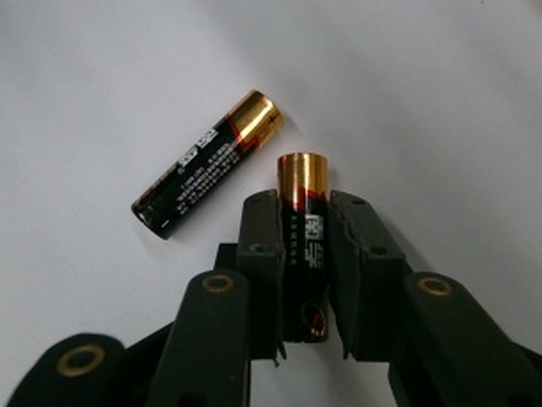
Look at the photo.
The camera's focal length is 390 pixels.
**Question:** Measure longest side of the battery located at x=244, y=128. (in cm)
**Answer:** 5

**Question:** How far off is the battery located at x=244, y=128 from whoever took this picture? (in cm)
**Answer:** 11

